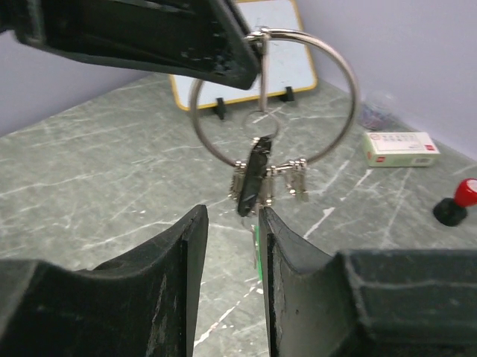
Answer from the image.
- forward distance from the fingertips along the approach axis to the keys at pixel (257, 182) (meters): 0.020
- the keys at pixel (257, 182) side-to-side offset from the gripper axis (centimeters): right by 1.1
